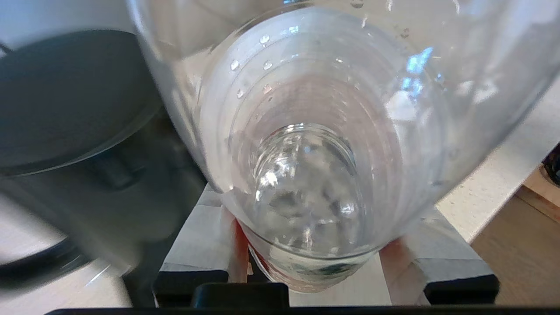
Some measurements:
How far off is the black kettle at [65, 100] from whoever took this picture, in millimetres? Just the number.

190

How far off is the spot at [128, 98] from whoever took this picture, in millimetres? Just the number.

194

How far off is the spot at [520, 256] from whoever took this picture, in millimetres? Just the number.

1117

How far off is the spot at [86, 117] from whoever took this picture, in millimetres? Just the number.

185

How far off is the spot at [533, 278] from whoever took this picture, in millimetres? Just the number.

1090

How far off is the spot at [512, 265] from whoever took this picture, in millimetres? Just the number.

1104

